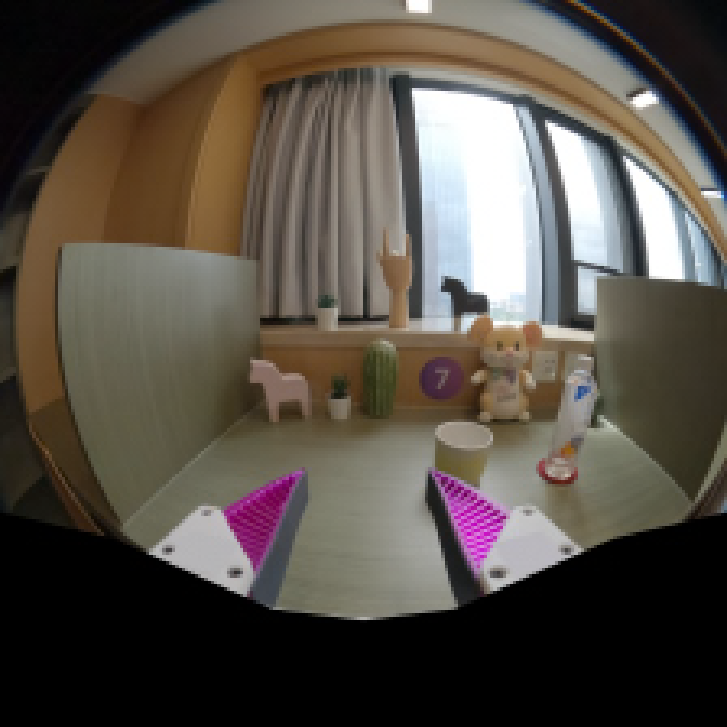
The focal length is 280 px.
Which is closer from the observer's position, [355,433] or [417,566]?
[417,566]

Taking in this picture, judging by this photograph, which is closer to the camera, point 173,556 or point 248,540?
point 173,556

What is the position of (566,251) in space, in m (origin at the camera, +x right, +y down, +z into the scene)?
(0.975, -0.537, 1.028)

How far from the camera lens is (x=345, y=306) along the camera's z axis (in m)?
1.002

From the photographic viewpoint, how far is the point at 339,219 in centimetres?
94.1

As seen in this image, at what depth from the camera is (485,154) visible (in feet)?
3.482

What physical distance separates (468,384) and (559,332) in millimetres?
432

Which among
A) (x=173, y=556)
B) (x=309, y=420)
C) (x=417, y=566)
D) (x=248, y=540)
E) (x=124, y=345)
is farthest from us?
(x=309, y=420)

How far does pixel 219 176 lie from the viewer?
0.791 meters

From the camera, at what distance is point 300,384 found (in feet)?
2.214

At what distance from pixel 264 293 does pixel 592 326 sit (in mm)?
1550

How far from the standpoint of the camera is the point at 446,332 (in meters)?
0.704

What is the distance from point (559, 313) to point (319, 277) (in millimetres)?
1094

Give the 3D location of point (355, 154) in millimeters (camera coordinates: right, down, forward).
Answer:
(-36, -819, 894)

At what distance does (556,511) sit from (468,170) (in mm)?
1435

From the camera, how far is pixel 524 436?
21.89 inches

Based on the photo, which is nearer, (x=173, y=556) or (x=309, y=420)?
(x=173, y=556)

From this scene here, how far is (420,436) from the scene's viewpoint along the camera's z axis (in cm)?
59.5

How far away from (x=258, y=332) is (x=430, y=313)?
0.801 meters

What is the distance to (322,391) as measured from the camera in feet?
2.576

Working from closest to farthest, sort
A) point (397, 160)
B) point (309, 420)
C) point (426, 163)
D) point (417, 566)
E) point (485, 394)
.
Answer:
point (417, 566), point (485, 394), point (309, 420), point (397, 160), point (426, 163)

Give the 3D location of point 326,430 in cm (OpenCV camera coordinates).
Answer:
(-8.7, 15.3, 63.2)

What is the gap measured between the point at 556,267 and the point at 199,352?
144.4cm
